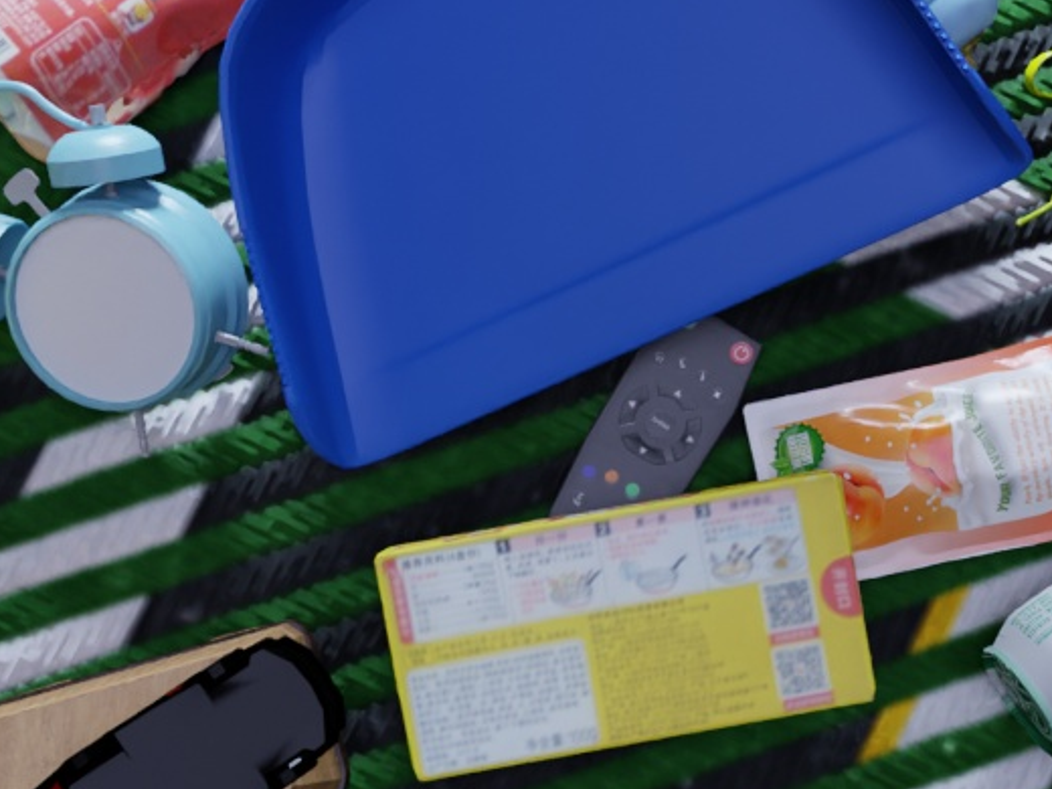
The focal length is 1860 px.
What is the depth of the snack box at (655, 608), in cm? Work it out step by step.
Edges: (390, 664), (857, 579)
Real size ≈ 15.3 cm
Apparent size = √((857 - 390)² + (664 - 579)²) = 475 px
Depth = focal length × real size / apparent size = 1860 × 15.3 / 475 = 59.9 cm
